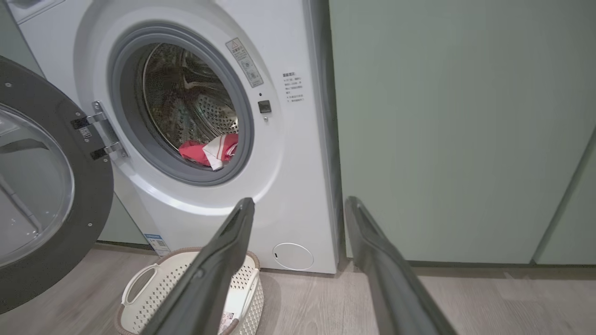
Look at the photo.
Q1. How far away from the viewer does point (488, 243) sit? Use a full sentence.
A1. Point (488, 243) is at a depth of 50.6 centimetres.

Q2. The pale green cabinet doors at (456, 130) — depth? Use a full sentence.
A2. In camera coordinates, the pale green cabinet doors at (456, 130) have a depth of 39.4 centimetres.

Q3. Which of point (324, 147) and point (411, 60) is at the greater distance from the camera? Use a full sentence.
A3. Given point (324, 147) and point (411, 60), the farther one from the lens is point (324, 147).

Q4. Which sits in front relative to the camera, point (234, 300) or point (501, 77)? Use a full sentence.
A4. Comparing point (234, 300) and point (501, 77), the smaller distance from the camera belongs to point (501, 77).

Q5. how far is point (324, 147) from the pale green cabinet doors at (456, 130) in real life
Use a full sentence.
A5. The Euclidean distance from the pale green cabinet doors at (456, 130) to point (324, 147) measures 23.4 centimetres.

Q6. Point (294, 177) — depth? Use a full sentence.
A6. By my estimate, point (294, 177) is 49.2 centimetres from the camera.

Q7. How far is point (234, 300) away from point (294, 177)? Use a full sentence.
A7. As the crow flies, point (234, 300) to point (294, 177) is 41.3 centimetres.

